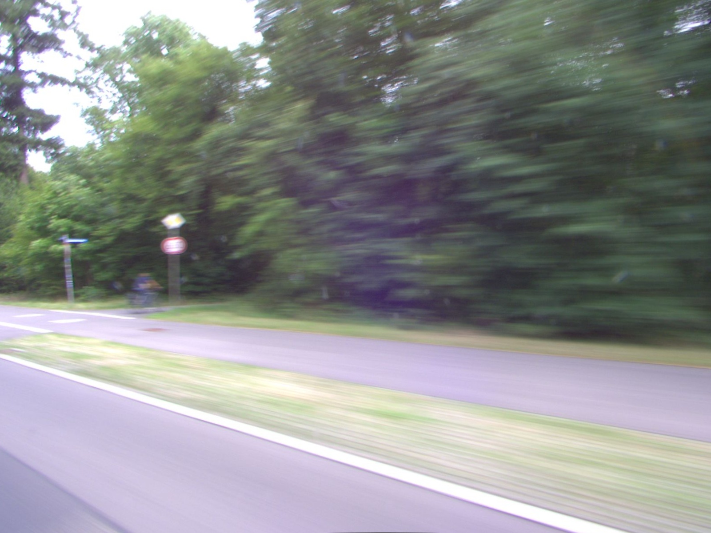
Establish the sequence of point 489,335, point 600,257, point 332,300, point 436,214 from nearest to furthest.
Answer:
point 600,257, point 489,335, point 436,214, point 332,300

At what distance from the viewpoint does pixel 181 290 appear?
105ft

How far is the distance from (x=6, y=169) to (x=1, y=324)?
2238cm

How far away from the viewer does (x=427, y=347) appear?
8996mm

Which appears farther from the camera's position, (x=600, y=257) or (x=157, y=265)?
(x=157, y=265)

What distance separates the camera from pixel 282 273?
15027 millimetres

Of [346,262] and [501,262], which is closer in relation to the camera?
[501,262]

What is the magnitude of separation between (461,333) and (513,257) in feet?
7.49

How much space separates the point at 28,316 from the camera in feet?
59.3

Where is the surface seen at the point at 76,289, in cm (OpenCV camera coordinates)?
(-1700, 138, 2773)

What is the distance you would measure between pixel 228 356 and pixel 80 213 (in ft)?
71.8

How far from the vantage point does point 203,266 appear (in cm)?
2702

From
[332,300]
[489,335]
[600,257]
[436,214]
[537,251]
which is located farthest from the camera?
[332,300]

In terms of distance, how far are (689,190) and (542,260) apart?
4.21 m

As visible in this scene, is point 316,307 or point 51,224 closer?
point 316,307

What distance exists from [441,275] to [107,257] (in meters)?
22.5

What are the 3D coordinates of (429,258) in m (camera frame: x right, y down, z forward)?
(1.72, -0.18, 10.04)

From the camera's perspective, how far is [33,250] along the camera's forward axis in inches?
990

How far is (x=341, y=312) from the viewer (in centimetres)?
1367

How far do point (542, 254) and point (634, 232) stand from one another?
1901 millimetres

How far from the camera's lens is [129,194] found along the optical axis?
26.1 metres

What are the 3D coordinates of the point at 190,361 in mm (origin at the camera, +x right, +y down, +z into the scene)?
(-2969, 1663, 8062)

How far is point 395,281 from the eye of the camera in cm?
1258
